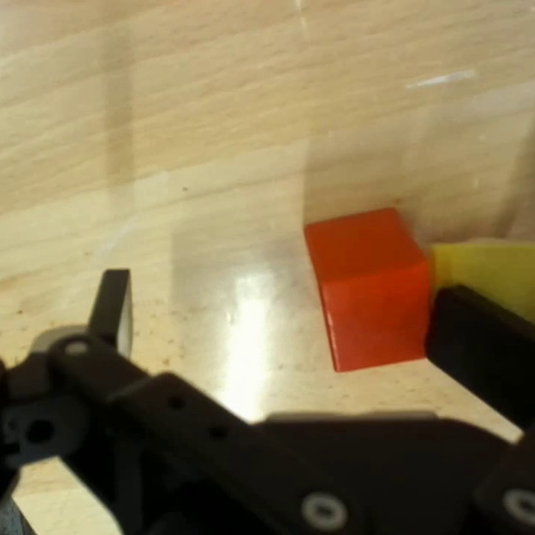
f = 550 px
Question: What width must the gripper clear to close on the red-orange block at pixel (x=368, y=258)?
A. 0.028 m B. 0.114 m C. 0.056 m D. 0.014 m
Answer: A

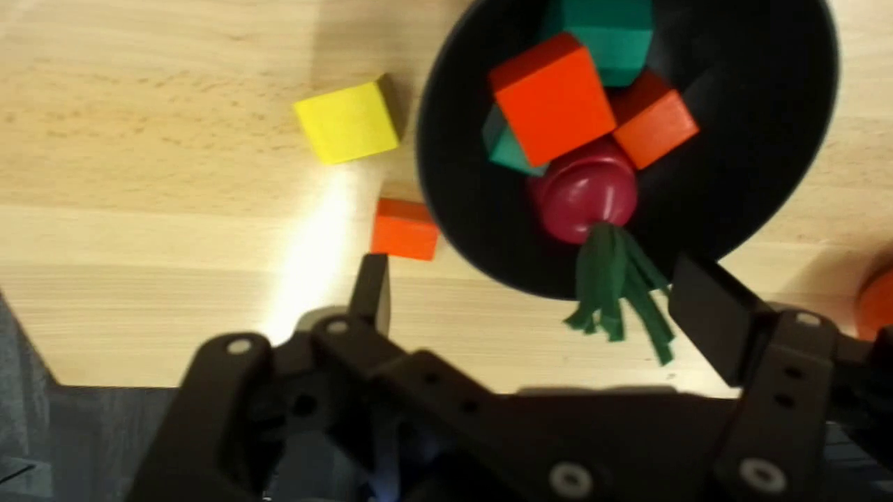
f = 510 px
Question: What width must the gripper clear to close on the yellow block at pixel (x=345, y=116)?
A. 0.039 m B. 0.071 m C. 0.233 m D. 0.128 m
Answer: A

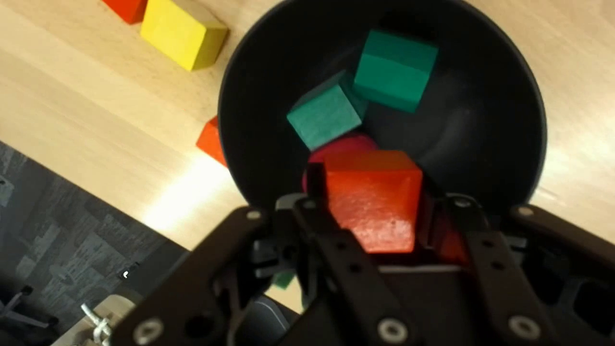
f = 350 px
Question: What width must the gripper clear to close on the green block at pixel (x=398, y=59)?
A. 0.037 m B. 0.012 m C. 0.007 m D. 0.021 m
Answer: A

